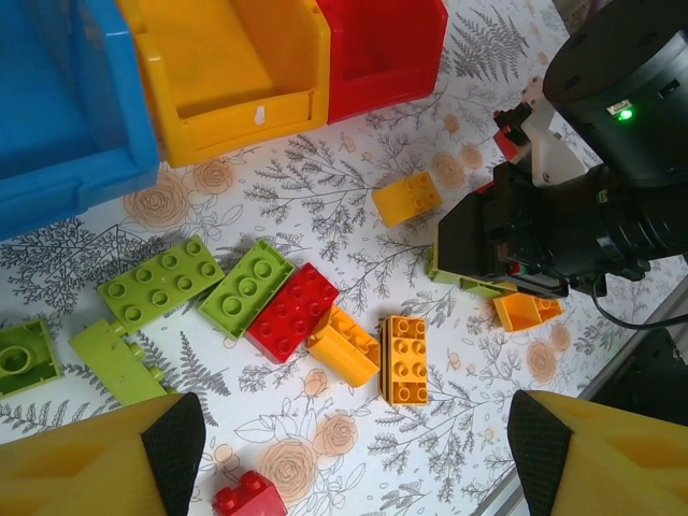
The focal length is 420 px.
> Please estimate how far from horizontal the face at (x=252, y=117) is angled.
roughly 47°
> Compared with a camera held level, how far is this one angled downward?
roughly 59°
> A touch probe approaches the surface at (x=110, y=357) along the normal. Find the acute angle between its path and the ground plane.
roughly 89°
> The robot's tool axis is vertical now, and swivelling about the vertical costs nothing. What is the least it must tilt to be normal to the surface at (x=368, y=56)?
roughly 3°
